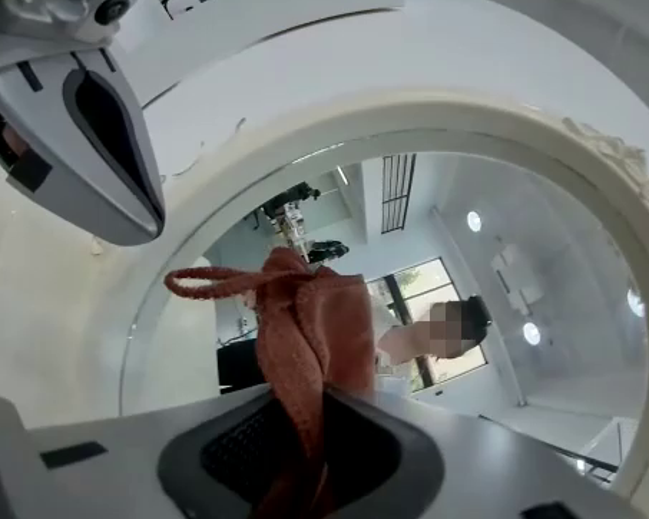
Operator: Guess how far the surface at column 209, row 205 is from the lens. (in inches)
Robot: 8.2 in.
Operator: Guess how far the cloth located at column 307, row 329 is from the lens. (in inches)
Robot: 3.9 in.
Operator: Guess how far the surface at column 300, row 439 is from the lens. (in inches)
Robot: 3.3 in.
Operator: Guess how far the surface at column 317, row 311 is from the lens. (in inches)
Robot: 4.1 in.
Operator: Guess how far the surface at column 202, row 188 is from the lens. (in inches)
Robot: 7.7 in.
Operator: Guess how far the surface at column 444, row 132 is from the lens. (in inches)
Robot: 7.6 in.
